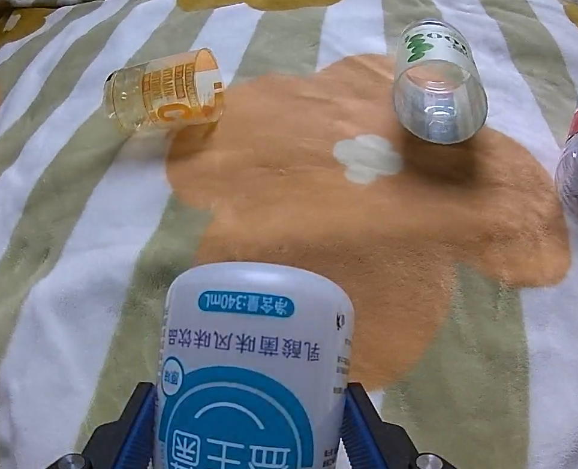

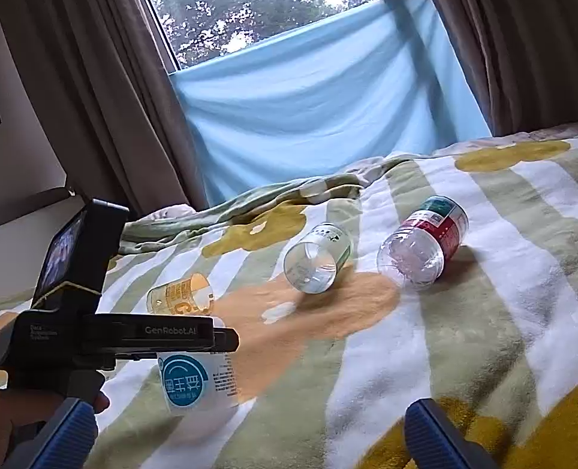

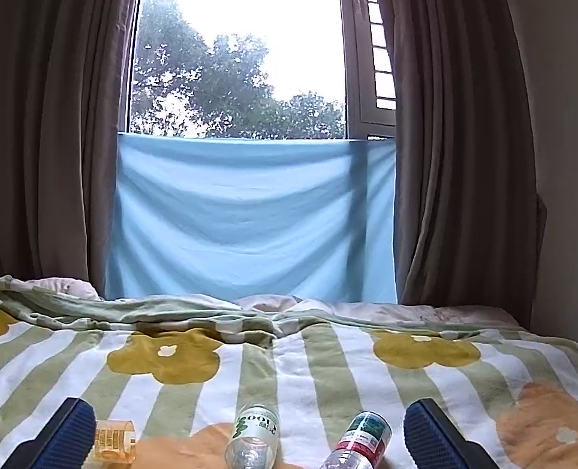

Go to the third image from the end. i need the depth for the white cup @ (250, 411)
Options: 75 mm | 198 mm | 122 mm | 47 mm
75 mm
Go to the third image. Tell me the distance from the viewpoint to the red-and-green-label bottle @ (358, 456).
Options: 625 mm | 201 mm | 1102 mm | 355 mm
355 mm
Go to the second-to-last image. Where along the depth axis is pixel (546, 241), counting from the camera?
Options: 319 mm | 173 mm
319 mm
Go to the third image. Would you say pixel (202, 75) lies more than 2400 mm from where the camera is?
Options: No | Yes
No
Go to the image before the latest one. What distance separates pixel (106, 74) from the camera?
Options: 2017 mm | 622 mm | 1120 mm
1120 mm
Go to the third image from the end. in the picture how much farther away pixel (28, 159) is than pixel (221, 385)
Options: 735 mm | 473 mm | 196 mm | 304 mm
196 mm
